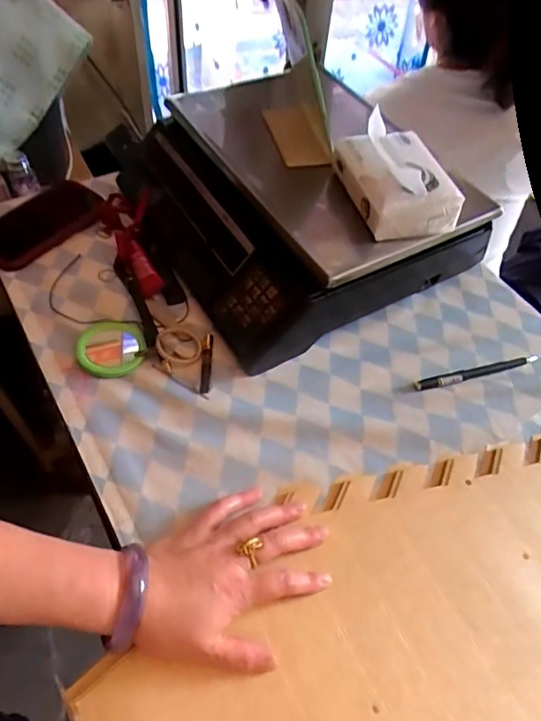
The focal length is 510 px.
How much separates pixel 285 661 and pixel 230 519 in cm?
10.9

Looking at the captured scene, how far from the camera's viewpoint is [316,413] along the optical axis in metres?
0.50

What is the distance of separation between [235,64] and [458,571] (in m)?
1.62

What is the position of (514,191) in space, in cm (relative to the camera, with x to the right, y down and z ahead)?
(41.1, -28.6, 86.4)

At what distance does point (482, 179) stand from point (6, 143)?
0.79 meters

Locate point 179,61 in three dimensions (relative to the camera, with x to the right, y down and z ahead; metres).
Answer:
(-0.254, -0.830, 1.418)

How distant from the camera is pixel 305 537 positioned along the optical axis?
0.41m

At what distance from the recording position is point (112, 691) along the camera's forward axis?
1.133 ft

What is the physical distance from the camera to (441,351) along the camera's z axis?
1.845 ft

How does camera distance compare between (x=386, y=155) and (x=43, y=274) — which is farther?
(x=43, y=274)

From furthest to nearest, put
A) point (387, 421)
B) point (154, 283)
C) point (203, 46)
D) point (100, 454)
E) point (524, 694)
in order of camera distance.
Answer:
1. point (203, 46)
2. point (154, 283)
3. point (387, 421)
4. point (100, 454)
5. point (524, 694)

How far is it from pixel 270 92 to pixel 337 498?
0.53m

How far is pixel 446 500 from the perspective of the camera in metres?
0.45

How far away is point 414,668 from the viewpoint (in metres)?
0.37

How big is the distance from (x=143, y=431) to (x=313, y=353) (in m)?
0.19

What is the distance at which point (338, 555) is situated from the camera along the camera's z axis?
41.5cm

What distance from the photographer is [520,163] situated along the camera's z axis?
83.3cm

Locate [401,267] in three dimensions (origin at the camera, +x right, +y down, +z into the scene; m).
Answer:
(0.132, -0.094, 0.515)

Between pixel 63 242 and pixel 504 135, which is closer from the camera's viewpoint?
pixel 63 242

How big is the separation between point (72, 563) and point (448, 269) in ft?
1.56

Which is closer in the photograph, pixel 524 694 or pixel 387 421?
pixel 524 694

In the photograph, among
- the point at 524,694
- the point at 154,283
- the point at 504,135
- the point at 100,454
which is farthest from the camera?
the point at 504,135

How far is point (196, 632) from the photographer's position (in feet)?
1.14
